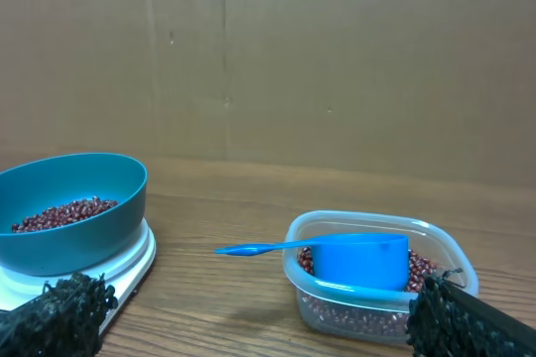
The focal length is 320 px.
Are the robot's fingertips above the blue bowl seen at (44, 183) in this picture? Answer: no
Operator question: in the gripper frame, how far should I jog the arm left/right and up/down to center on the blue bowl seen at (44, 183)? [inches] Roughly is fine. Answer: 10 left / 4 down
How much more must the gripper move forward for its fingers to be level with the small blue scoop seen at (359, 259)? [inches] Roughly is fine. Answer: 5
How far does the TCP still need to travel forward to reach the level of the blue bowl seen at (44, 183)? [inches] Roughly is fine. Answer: 10
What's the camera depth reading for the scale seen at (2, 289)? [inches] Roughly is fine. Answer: 12
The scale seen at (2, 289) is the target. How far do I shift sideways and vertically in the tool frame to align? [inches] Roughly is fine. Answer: 10 left / 6 down
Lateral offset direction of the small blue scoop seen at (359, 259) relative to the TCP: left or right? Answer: right
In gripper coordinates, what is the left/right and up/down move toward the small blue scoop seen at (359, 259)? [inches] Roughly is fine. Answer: 3 right / 4 down
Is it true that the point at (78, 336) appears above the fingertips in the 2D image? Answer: no
